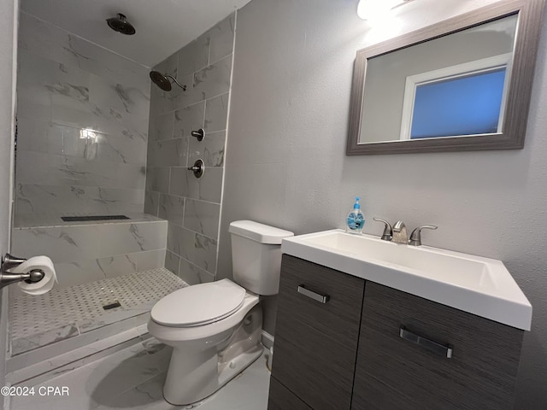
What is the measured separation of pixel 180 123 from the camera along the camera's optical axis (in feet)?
7.18

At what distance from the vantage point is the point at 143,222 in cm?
218

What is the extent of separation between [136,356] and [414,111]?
6.42ft

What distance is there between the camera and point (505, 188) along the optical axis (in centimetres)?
77

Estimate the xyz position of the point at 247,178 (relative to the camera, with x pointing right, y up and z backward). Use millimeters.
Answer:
(-181, 181, -1590)

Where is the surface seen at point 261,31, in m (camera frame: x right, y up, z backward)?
(-0.08, 1.15, -1.50)

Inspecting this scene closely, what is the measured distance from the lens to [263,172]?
4.89 feet

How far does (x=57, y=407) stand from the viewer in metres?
1.02

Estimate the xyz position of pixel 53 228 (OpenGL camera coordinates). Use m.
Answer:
(-1.68, -0.18, -1.74)

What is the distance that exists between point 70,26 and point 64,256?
199 cm

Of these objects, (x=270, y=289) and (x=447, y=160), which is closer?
(x=447, y=160)

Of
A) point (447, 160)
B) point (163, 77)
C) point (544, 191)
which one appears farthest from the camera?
point (163, 77)

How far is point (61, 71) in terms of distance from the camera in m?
2.10

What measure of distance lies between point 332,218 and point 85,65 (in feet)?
9.07

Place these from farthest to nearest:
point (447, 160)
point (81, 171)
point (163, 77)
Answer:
point (81, 171)
point (163, 77)
point (447, 160)

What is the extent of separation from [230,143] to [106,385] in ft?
5.14

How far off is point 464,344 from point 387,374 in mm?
212

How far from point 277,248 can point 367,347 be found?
2.21 feet

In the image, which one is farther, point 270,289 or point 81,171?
point 81,171

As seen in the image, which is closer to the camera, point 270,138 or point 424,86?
point 424,86

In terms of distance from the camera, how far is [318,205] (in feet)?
4.04

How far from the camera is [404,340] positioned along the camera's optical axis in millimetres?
578

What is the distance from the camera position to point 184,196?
2.11 meters
